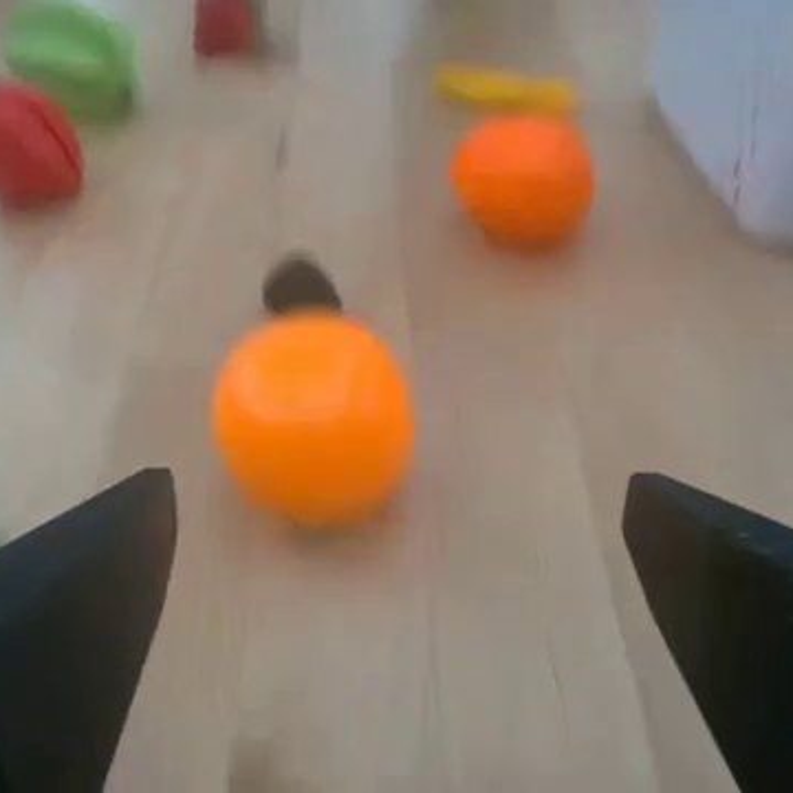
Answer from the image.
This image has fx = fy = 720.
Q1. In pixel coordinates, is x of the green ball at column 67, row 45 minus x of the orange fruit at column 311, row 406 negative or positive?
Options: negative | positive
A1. negative

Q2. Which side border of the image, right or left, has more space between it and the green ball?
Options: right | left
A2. right

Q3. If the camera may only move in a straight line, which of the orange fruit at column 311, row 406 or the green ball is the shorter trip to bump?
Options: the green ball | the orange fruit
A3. the orange fruit

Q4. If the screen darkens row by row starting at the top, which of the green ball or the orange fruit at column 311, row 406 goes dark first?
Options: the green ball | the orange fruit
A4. the green ball

